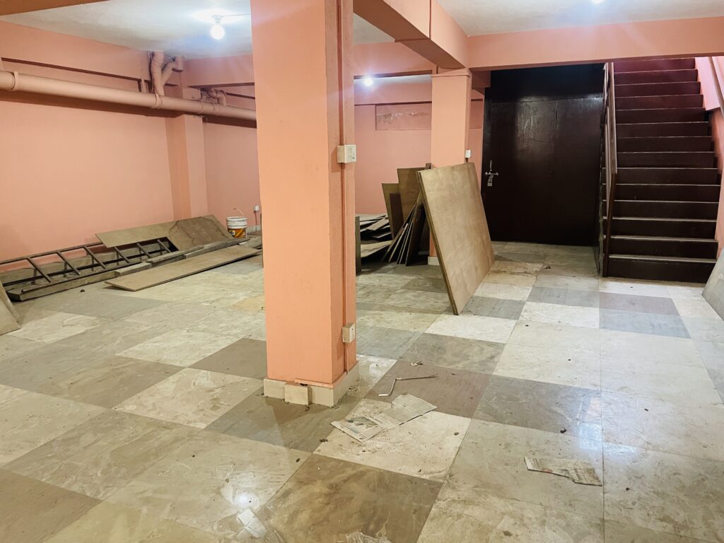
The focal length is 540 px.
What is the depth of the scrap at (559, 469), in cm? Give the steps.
Edges: (524, 460), (599, 476)
Actual size ≈ 32.9 cm
Size in the image = √((599 − 524)² + (476 − 460)²) = 77 px
Distance from the camera = focal length × actual size ÷ size in the image = 540 × 32.9 ÷ 77 = 230.7 cm
